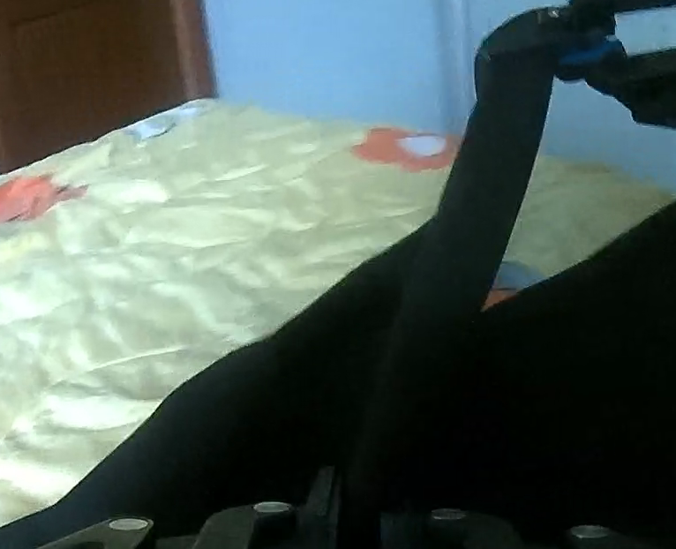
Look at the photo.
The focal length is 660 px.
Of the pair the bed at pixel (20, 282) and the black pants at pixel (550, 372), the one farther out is the bed.
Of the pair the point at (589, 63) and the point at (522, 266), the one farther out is the point at (522, 266).
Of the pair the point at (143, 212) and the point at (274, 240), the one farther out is the point at (143, 212).
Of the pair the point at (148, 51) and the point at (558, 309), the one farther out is the point at (148, 51).
